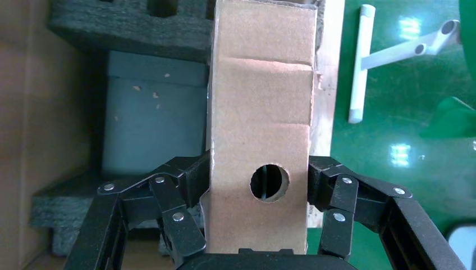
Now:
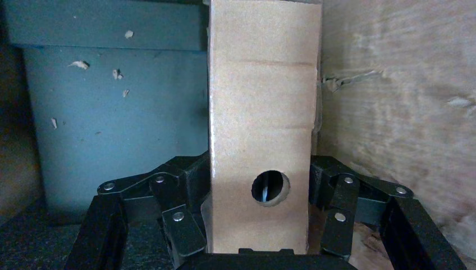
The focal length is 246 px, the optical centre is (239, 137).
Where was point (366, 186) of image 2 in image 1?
on the gripper
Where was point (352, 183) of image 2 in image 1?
on the gripper
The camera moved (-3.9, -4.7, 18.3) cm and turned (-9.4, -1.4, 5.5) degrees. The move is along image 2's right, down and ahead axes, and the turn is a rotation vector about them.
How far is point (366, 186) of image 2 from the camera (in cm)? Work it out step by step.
In image 1: it moves with the camera, so can't triangulate
Depth ≈ 11.1 cm
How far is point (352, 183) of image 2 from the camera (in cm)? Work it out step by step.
In image 1: it moves with the camera, so can't triangulate
Depth ≈ 10.9 cm
